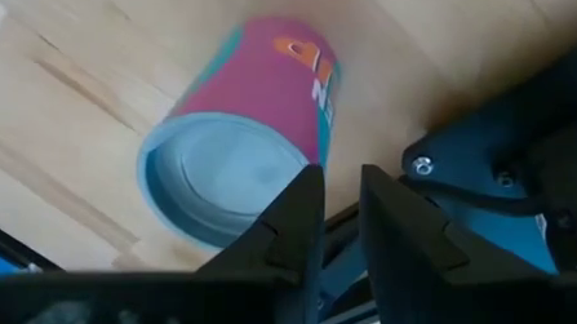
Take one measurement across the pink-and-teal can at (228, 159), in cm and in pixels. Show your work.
Real size ≈ 10.4 cm
Opposite edges: (173, 227), (326, 41)
Apparent size = √((326 - 173)² + (227 - 41)²) = 241 px
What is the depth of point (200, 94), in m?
0.140
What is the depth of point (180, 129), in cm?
13.1
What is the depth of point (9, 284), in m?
0.033
